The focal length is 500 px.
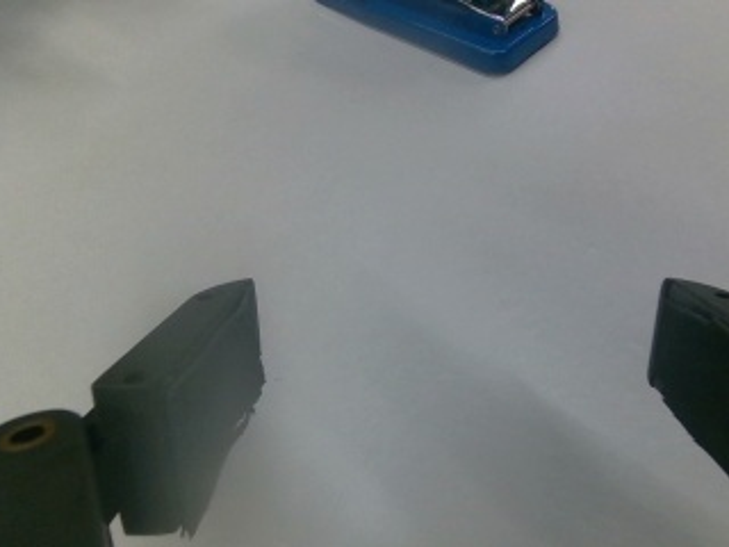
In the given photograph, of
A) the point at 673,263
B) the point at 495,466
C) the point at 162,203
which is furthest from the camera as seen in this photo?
the point at 162,203

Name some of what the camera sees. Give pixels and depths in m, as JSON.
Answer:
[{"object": "stapler", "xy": [463, 26], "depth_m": 0.219}]

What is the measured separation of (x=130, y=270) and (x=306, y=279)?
0.068 meters

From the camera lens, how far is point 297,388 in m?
0.151

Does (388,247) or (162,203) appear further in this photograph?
(162,203)

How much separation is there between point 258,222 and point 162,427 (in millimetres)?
132

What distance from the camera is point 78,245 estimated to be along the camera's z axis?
202 millimetres

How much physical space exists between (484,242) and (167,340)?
4.59 inches

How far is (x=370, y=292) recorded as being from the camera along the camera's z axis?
0.541 feet

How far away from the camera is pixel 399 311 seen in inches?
6.26

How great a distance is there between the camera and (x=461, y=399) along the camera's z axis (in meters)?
0.139

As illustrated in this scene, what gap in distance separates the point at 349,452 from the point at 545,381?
0.193 ft

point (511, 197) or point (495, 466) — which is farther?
point (511, 197)

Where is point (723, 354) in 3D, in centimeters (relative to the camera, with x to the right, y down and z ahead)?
(5.6, 1.3, 7.3)

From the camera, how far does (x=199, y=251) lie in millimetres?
189

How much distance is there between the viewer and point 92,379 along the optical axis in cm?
16.6

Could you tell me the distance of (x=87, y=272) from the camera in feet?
0.632

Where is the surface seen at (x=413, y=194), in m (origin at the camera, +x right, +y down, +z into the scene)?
(0.019, -0.029, 0.185)
